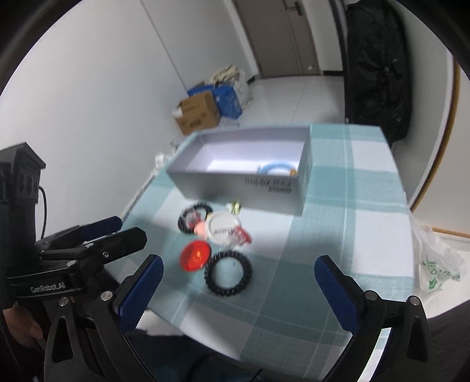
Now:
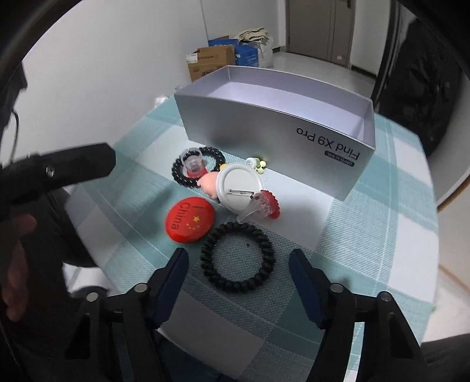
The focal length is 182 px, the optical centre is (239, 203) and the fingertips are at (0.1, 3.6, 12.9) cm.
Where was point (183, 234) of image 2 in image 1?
[192, 266]
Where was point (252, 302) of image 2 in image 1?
[241, 300]
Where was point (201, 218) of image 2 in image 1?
[201, 253]
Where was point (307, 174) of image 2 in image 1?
[267, 204]
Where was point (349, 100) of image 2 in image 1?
[293, 134]
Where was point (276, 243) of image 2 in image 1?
[252, 258]
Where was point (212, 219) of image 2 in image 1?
[209, 252]
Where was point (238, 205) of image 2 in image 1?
[222, 240]
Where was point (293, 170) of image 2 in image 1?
[258, 203]
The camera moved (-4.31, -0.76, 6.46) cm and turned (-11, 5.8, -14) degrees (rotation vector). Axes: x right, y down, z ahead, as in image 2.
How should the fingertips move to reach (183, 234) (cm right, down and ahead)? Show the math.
Match in image 1: (192, 266)
Lens distortion: too large to triangulate
Depth ≈ 13.2 cm
Right of the camera ≈ -4.3 cm
Down from the camera ≈ 2.3 cm
Offset = (right, down, depth) - fingertips = (-4.3, 2.3, 13.2) - (0.1, 3.6, 12.9) = (-4.4, -1.3, 0.3) cm
Between the fingers? maybe
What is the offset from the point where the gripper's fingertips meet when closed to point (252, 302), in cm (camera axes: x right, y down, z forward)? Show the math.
Match in image 1: (241, 300)
Lens distortion: too large to triangulate
Depth ≈ 11.0 cm
Right of the camera ≈ 0.9 cm
Down from the camera ≈ 6.7 cm
Offset = (right, down, depth) - fingertips = (0.9, 6.7, 11.0) - (0.1, 3.6, 12.9) = (0.8, 3.1, -1.9) cm
Between the fingers? no
